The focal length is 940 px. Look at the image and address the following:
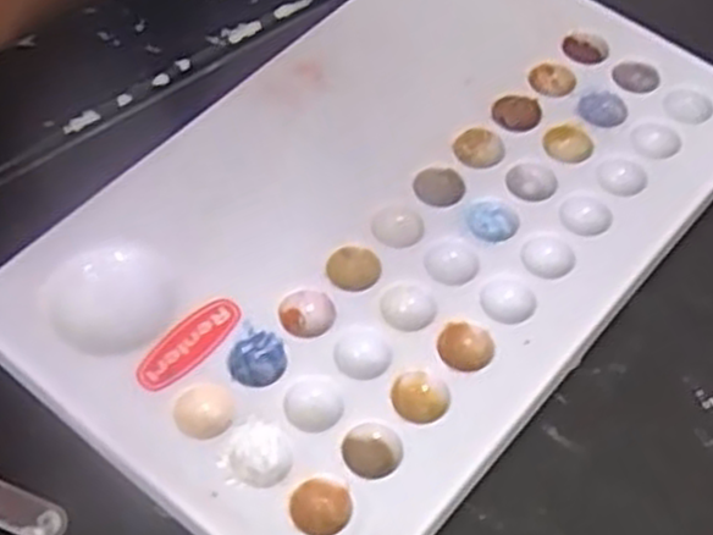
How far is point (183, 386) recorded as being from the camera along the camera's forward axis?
0.165 m

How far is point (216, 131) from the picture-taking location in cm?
20.1

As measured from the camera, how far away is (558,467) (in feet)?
0.562

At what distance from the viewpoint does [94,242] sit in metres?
0.182

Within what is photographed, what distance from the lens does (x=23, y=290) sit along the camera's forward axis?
17.6cm

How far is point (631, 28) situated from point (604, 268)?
69 millimetres

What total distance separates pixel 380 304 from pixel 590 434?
0.151 ft

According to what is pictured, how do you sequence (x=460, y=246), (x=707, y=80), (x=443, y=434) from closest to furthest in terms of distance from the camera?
(x=443, y=434), (x=460, y=246), (x=707, y=80)

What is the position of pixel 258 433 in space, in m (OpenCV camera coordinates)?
(-0.017, 0.029, 0.161)

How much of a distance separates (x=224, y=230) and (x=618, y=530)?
3.65 inches

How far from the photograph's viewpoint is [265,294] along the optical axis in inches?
6.96

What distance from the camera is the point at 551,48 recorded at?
0.722 ft

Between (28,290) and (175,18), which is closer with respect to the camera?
(28,290)

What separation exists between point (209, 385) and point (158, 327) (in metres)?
0.016

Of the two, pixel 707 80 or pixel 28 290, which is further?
pixel 707 80

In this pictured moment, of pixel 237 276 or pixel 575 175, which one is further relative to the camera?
pixel 575 175

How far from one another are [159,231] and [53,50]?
0.219ft

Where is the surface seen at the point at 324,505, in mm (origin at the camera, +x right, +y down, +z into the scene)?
(-6, 40, 157)

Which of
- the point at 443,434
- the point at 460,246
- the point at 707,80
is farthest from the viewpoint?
the point at 707,80

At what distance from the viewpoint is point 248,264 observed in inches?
7.10

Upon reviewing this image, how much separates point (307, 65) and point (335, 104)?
13mm

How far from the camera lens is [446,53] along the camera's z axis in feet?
0.716

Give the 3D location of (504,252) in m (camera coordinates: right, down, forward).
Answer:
(0.029, -0.003, 0.186)
